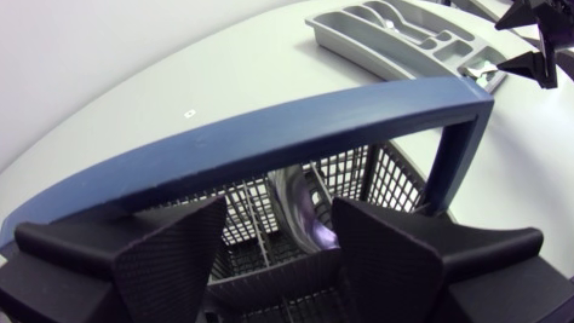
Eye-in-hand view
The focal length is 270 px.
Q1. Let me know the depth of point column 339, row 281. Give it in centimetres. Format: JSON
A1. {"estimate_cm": 22.1}

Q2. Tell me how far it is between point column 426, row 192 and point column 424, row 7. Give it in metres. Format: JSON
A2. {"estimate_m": 0.564}

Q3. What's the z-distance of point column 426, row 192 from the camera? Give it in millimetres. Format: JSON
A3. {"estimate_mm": 172}

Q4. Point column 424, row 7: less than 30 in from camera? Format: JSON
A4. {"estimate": true}

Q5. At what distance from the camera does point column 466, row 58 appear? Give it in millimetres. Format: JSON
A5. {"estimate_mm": 386}

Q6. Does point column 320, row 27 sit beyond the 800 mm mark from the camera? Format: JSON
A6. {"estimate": false}

